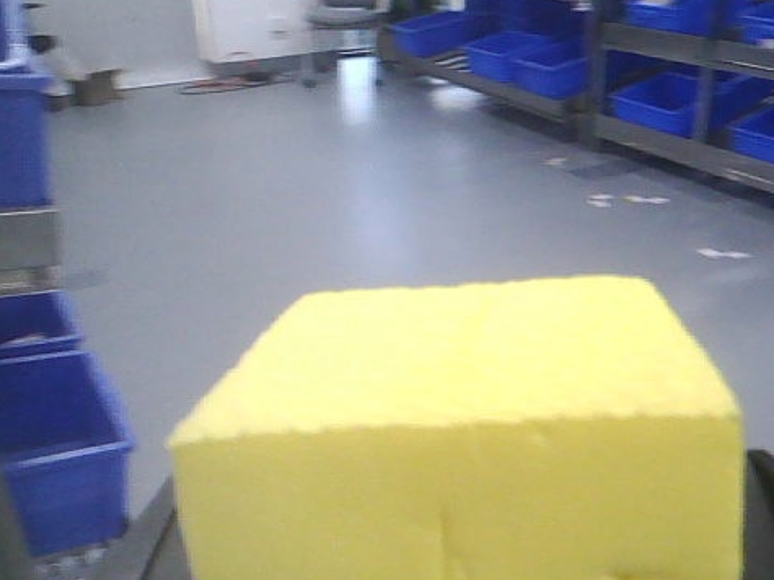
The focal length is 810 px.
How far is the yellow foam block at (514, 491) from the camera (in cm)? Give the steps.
True size ≈ 5.3 cm
Endpoints: (175, 491), (743, 491)
Apparent size = 743 - 175 = 568 px
Depth = focal length · true size / apparent size = 810 · 5.3 / 568 = 7.6 cm
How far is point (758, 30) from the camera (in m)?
2.678
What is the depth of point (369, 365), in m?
0.084
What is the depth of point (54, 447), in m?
1.496
